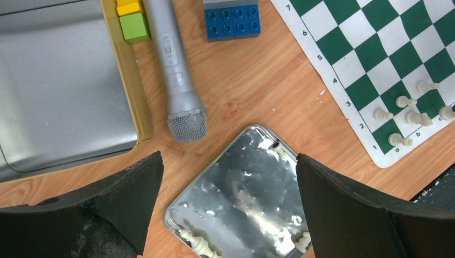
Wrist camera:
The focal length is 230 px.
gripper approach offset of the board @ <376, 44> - 202mm
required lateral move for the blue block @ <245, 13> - Right
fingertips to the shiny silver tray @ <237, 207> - 189mm
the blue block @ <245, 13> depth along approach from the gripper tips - 196mm
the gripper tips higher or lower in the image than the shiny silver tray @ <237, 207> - Higher
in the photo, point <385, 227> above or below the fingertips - Below
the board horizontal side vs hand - Right
